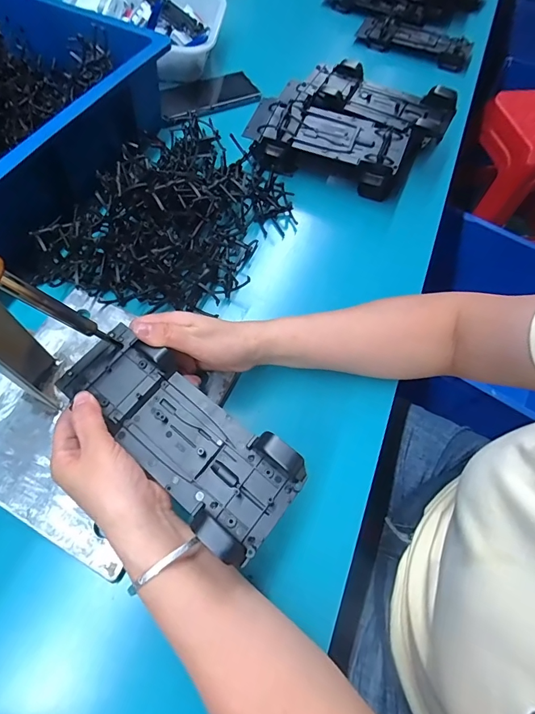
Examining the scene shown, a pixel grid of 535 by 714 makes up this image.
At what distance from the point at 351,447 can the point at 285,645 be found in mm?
165

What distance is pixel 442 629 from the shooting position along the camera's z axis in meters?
0.26

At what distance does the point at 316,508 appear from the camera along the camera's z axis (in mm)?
359

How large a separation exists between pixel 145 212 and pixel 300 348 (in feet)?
0.71

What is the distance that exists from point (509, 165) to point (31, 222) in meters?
1.10

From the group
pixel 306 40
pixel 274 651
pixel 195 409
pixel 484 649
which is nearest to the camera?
pixel 484 649

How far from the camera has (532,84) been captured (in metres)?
1.48

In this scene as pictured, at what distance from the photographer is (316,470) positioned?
1.218ft

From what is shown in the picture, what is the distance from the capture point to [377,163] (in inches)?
17.61

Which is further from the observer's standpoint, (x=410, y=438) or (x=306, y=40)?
(x=306, y=40)

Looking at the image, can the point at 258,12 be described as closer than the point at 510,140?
Yes

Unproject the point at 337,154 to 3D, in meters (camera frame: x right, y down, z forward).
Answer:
(0.081, -0.240, 0.454)

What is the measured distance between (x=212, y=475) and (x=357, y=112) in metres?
0.46

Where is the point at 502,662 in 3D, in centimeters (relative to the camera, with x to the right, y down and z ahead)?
(11.3, 14.6, 21.5)

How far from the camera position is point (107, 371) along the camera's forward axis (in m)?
0.31

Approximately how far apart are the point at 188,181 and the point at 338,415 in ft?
0.89

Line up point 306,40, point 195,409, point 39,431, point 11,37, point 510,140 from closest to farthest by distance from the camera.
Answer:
point 195,409
point 39,431
point 11,37
point 306,40
point 510,140

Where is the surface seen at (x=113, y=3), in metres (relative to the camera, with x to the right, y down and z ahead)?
(-0.220, -0.506, 0.512)

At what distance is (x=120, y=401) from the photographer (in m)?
0.30

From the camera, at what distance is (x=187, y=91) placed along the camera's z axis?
57.3cm

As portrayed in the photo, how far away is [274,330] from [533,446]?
0.624 feet

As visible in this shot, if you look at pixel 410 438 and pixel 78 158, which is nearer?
pixel 78 158

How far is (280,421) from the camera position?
1.261 ft
